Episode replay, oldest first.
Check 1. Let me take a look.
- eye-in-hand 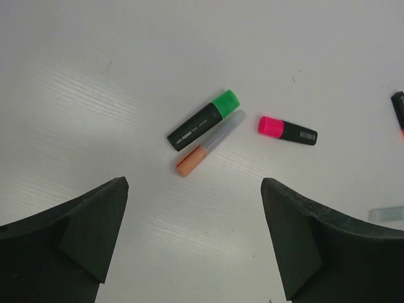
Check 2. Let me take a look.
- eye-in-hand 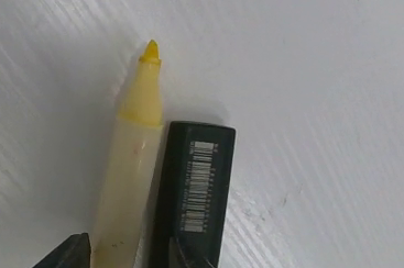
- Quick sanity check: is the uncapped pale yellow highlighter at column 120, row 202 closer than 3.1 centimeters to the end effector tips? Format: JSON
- {"answer": true}
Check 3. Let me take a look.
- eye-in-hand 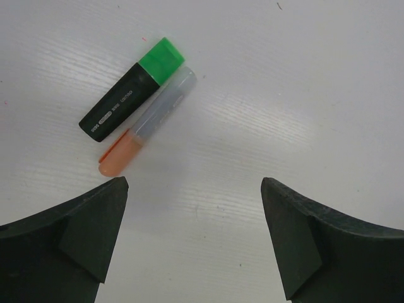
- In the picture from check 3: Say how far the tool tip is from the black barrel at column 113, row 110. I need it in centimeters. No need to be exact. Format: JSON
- {"answer_cm": 10}
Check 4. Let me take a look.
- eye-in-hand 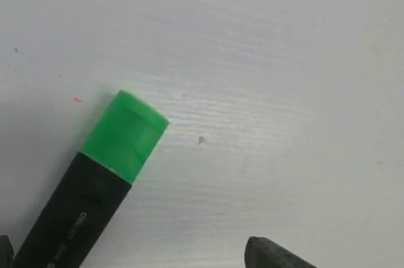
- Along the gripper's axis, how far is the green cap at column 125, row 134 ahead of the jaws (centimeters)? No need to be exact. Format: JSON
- {"answer_cm": 5}
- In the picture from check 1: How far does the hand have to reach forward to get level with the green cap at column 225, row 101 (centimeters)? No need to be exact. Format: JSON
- {"answer_cm": 17}
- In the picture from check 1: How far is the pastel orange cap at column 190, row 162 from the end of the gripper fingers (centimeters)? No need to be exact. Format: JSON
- {"answer_cm": 15}
